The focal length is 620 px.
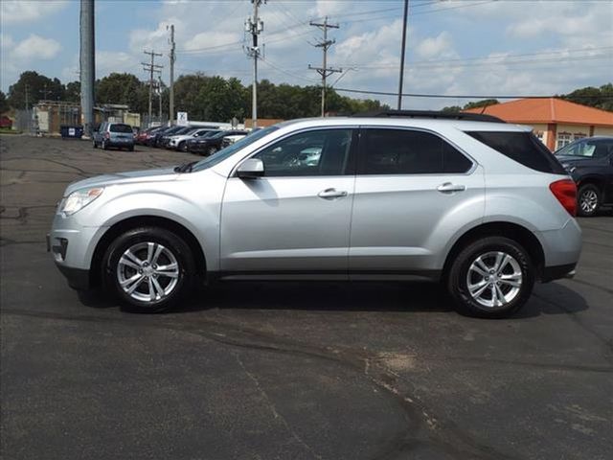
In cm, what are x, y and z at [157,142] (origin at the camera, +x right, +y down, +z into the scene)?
(-1193, -702, 5003)

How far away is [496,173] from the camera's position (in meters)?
5.77

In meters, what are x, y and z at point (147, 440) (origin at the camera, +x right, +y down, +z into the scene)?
(-0.87, 1.15, 3.41)

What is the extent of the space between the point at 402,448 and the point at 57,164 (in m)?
23.3

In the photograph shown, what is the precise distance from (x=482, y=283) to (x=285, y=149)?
2.19m

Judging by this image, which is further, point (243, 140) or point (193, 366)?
point (243, 140)

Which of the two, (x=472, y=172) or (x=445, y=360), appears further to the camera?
(x=472, y=172)

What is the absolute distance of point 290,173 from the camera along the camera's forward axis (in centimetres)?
564

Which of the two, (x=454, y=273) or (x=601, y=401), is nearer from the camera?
(x=601, y=401)

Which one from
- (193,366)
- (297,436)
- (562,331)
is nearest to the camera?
(297,436)

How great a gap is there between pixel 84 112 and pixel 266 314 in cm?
5781

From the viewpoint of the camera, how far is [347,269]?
5656 mm

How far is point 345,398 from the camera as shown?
13.2 feet

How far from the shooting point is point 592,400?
13.5 ft

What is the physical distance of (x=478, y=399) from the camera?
407 centimetres

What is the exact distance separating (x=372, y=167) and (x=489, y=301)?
167 cm

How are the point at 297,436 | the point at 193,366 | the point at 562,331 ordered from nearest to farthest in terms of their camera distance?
the point at 297,436
the point at 193,366
the point at 562,331

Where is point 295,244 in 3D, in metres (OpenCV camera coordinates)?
(-0.10, 0.13, 5.57)

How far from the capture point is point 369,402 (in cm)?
396

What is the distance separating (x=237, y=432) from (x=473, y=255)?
10.1 feet

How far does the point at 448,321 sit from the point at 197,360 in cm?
243

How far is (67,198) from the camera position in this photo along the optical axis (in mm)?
5656

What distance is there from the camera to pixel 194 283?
6.01 meters
